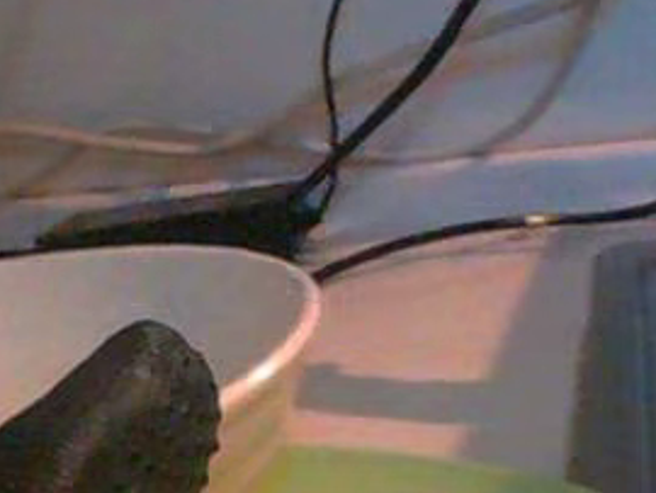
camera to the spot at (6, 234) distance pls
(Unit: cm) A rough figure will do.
Its depth is about 59 cm.
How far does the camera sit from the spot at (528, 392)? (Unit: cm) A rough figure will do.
The spot at (528, 392) sits about 32 cm away.
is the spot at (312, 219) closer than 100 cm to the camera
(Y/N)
Y
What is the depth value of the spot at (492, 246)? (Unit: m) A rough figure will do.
0.47 m.
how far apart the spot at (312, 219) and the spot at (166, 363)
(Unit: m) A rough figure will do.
Estimated: 0.41 m.
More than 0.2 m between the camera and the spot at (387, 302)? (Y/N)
Y
